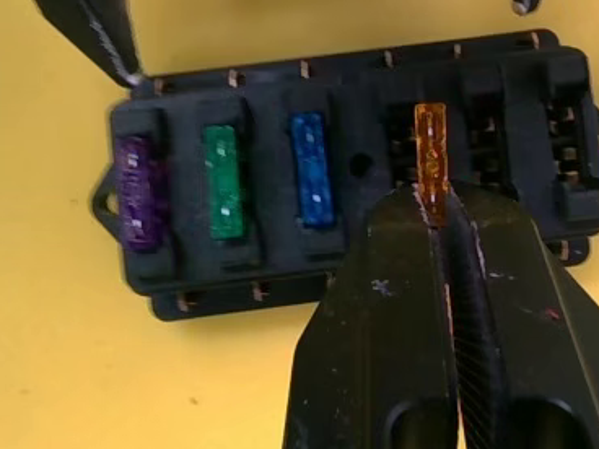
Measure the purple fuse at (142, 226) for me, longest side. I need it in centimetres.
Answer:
2.1 centimeters.
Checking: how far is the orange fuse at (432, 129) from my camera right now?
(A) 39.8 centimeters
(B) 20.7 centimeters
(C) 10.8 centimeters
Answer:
(C) 10.8 centimeters
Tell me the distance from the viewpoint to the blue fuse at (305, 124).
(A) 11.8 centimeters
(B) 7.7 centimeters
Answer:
(A) 11.8 centimeters
